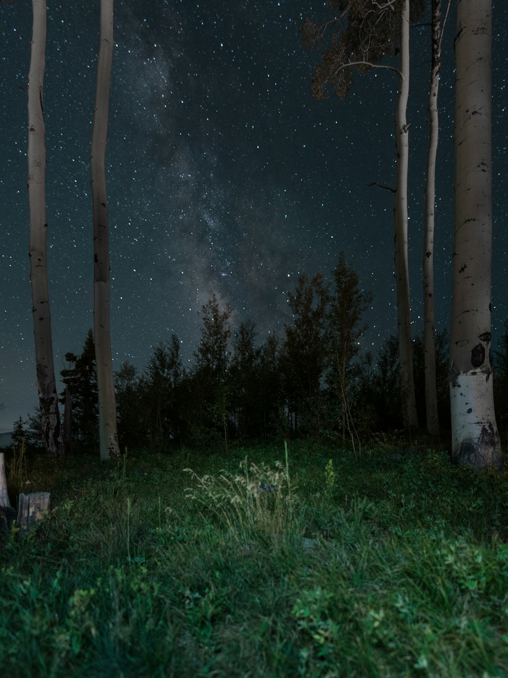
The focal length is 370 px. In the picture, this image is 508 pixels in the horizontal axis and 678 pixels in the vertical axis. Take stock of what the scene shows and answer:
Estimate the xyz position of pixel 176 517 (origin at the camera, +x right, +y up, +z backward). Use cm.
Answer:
(-75, -170, -358)

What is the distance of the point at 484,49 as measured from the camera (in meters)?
5.67

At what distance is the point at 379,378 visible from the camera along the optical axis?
71.8 feet

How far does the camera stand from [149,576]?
7.93ft

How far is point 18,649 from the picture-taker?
166cm

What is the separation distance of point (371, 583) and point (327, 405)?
35.9 feet

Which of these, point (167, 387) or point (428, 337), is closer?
point (428, 337)

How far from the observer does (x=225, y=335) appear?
66.7 feet

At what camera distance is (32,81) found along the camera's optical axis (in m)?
9.94

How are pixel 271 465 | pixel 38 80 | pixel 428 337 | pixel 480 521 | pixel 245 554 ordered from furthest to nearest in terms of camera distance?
pixel 428 337
pixel 38 80
pixel 271 465
pixel 480 521
pixel 245 554

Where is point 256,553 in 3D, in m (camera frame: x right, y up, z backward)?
(0.02, -1.41, -2.47)

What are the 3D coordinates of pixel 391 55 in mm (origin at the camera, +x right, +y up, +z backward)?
(4915, 10129, -13398)

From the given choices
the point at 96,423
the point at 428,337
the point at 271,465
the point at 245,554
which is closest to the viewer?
the point at 245,554

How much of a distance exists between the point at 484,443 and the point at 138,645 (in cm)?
502

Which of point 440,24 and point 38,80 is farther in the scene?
point 440,24

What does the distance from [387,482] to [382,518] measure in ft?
4.90

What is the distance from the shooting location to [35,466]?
7.91 meters

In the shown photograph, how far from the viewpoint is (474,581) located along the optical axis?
1.85 meters

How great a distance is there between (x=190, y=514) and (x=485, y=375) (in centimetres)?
435

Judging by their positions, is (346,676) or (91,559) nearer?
(346,676)

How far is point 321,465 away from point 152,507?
3874mm

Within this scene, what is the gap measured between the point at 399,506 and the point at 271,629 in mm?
2287

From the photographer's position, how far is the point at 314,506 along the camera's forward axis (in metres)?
3.43
